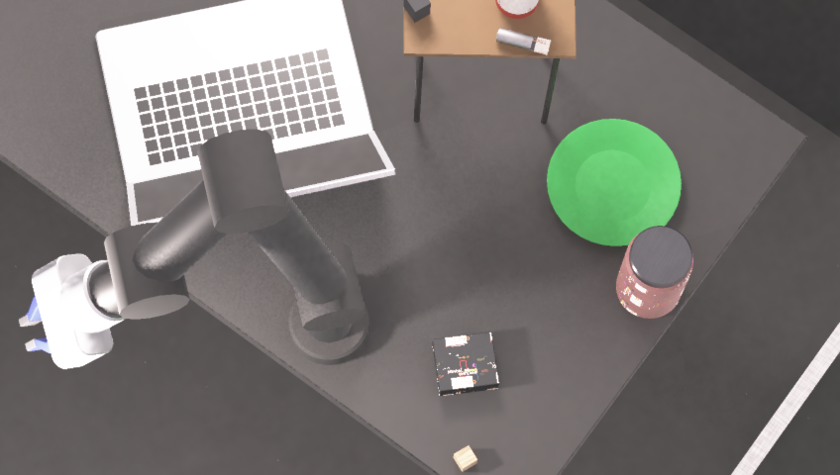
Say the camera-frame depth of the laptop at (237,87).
10.5 ft
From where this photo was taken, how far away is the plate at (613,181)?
10.4 ft
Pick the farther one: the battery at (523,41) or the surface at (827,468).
the surface at (827,468)
